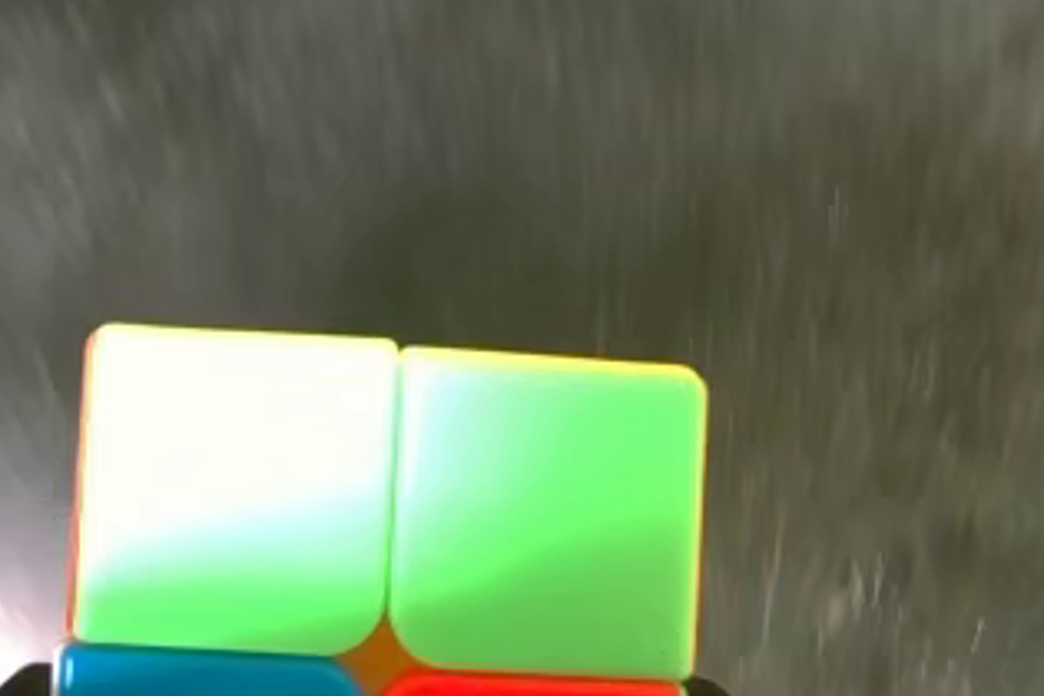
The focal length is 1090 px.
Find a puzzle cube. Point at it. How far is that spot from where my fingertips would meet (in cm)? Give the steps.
Where the fingertips would meet: at (369, 695), depth ≈ 9.9 cm
Puzzle cube: at (379, 535), depth ≈ 8.4 cm
Ahead = object depth - fingertip depth = 8.4 - 9.9 = -1.5 cm
Right of the fingertips ≈ 0.1 cm
Down from the fingertips ≈ -1.7 cm
Distance = √(ahead² + right² + down²) = √((-1.5)² + 0.1² + (-1.7)²) = 2.3 cm
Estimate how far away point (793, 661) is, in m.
0.183
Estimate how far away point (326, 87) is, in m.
0.188
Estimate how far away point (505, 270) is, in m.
0.187
